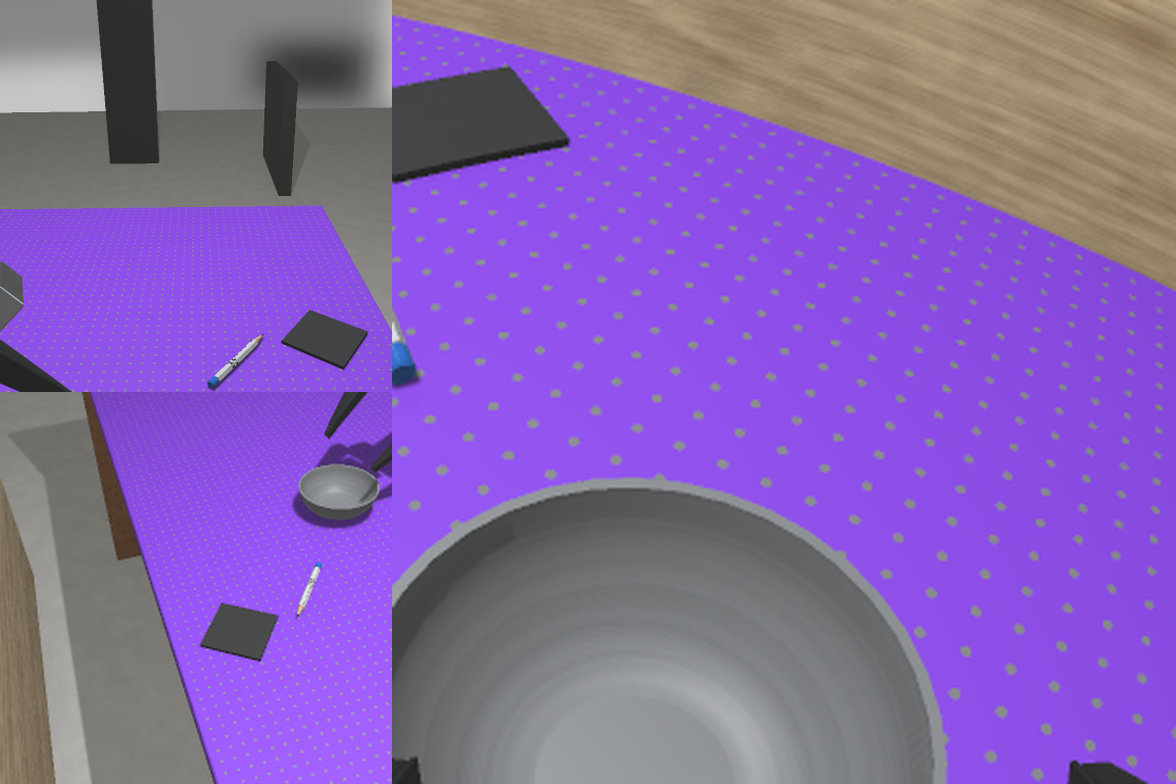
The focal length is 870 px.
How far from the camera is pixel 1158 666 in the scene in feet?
0.843

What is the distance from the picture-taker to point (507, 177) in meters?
0.364

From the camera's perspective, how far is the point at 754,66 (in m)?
0.741

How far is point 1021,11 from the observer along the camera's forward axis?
2.070ft

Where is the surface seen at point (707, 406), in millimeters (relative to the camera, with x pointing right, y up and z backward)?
(-26, -5, -294)

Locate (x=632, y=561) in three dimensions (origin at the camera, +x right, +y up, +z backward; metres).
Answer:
(-0.039, -0.044, -0.218)

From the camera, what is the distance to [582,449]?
269 mm

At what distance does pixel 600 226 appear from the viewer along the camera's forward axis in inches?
13.82

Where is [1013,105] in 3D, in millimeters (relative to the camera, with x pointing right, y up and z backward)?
(192, 243, -685)

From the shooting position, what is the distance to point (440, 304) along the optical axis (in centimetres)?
30.1

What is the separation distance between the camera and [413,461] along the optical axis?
0.827ft

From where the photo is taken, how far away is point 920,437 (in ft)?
1.000
